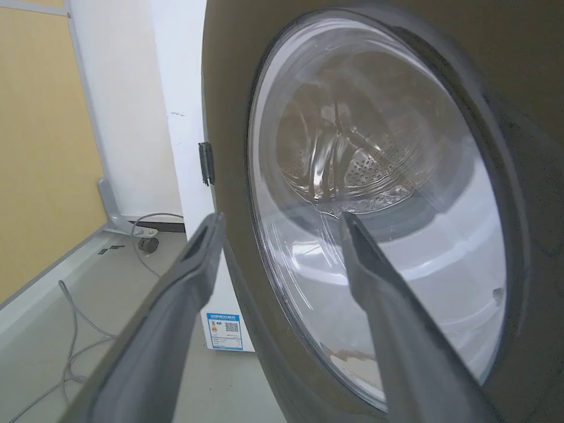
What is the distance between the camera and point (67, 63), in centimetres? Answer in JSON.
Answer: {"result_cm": 84.2}
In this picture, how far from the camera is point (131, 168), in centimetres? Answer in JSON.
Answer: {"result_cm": 105.5}
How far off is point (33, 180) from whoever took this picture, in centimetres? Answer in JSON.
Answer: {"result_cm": 78.7}
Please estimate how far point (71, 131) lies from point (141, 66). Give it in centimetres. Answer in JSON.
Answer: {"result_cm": 30.2}
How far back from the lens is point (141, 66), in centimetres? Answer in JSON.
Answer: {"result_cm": 88.5}
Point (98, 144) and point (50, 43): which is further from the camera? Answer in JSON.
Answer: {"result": "point (98, 144)"}
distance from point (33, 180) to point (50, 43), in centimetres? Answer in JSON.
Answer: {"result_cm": 39.1}
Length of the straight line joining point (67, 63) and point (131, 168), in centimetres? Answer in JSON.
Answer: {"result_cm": 37.4}
